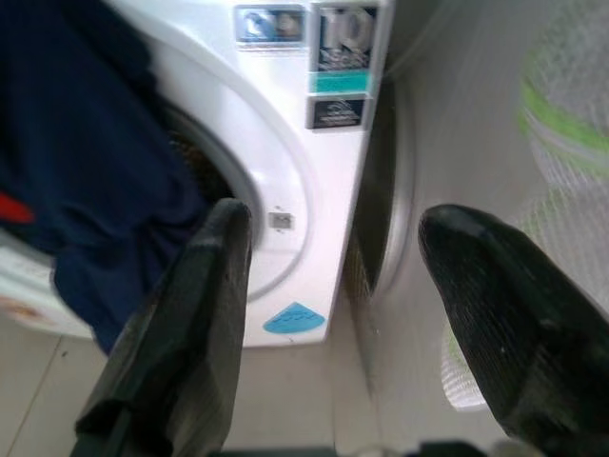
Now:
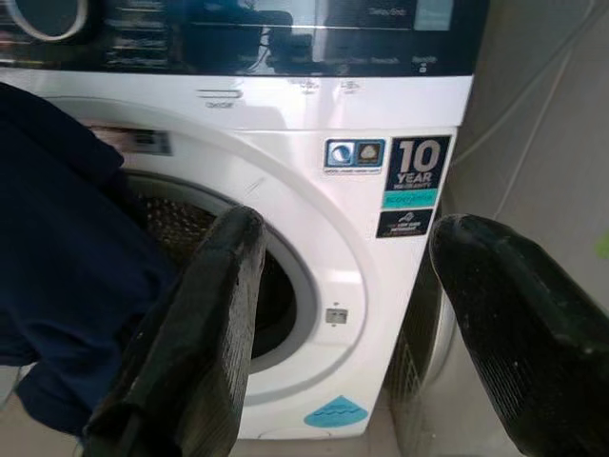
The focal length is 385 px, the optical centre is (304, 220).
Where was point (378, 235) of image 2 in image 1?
[309, 126]
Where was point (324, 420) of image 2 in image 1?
[282, 326]
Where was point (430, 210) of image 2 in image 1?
[364, 96]
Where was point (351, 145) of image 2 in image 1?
[264, 12]
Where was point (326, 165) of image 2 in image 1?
[239, 38]
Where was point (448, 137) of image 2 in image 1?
[376, 4]
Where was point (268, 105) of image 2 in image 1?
out of view
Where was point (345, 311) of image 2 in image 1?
[288, 215]
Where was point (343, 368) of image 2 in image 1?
[294, 275]
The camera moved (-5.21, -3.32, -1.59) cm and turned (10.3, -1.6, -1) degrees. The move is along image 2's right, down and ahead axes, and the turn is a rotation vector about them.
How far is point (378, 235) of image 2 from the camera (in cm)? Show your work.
Same point in image 1: (309, 126)
Lens distortion: small
Without the rotation = (309, 126) rotated by (-10.3, 1.6, 1) degrees = (321, 197)
Disparity in x = 321 − 378 = -57 px
Pixels from centre = 321 − 304 = 17 px
Depth = (focal length × move right − pixels from centre × move ahead) ÷ disparity = (385 × (-5.21) − 17 × (-1.59)) ÷ (-57) = (-2005.85 − (-27.03)) ÷ (-57) = -1978.82 ÷ (-57) = 34.7 cm
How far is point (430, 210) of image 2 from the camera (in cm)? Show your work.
Same point in image 1: (364, 96)
Lens distortion: small
Without the rotation = (364, 96) rotated by (-10.3, 1.6, 1) degrees = (374, 170)
Disparity in x = 374 − 430 = -56 px
Pixels from centre = 374 − 304 = 70 px
Depth = (focal length × move right − pixels from centre × move ahead) ÷ disparity = (385 × (-5.21) − 70 × (-1.59)) ÷ (-56) = (-2005.85 − (-111.3)) ÷ (-56) = -1894.55 ÷ (-56) = 33.8 cm
